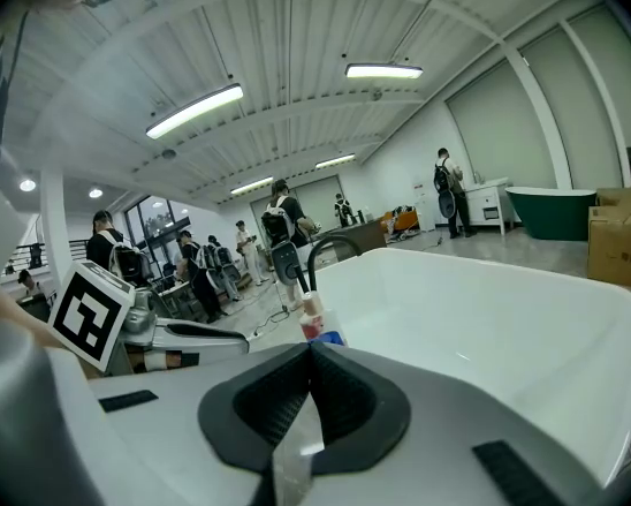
<question>Point (x=427, y=218) — depth? Give it in m.</question>
<answer>3.62</answer>
<question>Point (x=188, y=145) — depth? Give it in m.</question>
<answer>2.06</answer>
<question>Point (x=276, y=138) — depth? Give it in m.</question>
<answer>3.04</answer>
<question>Point (x=388, y=228) — depth? Give it in m.</question>
<answer>4.44</answer>
<question>Point (x=428, y=171) — depth? Give it in m.</question>
<answer>3.24</answer>
<question>Point (x=352, y=246) — depth? Give it in m.</question>
<answer>0.61</answer>
<question>How far is point (x=181, y=344) from where the picture was taken? Give it in m.</question>
<answer>0.12</answer>
